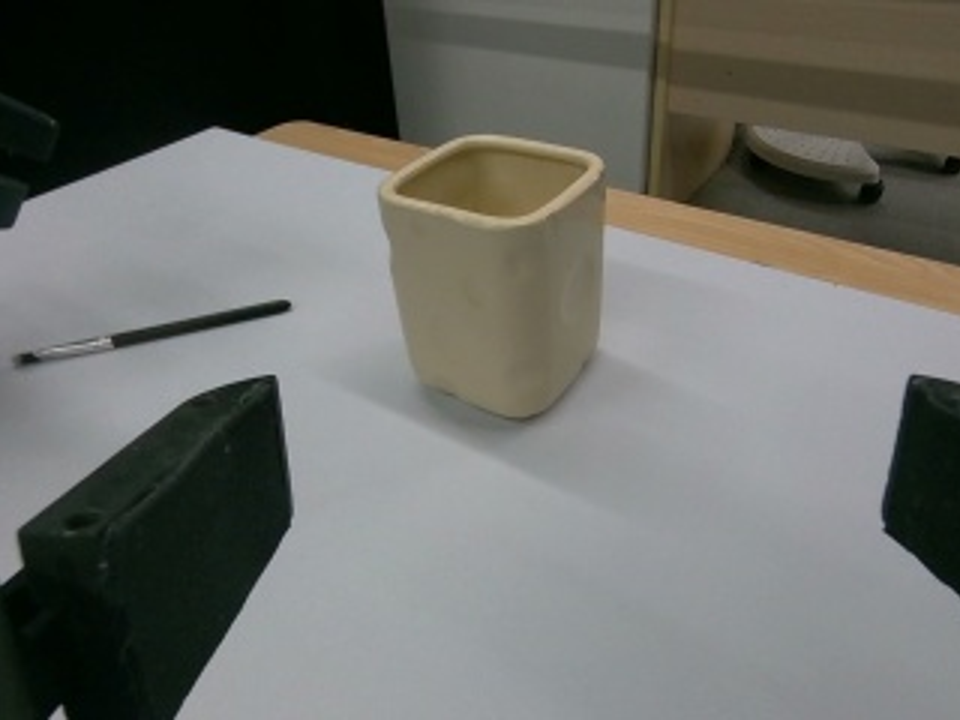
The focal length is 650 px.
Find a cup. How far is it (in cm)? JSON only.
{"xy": [502, 268], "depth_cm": 25.2}
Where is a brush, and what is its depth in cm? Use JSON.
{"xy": [154, 331], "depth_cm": 37.9}
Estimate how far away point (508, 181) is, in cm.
31.9
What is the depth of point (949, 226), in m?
1.631
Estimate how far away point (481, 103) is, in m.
1.655
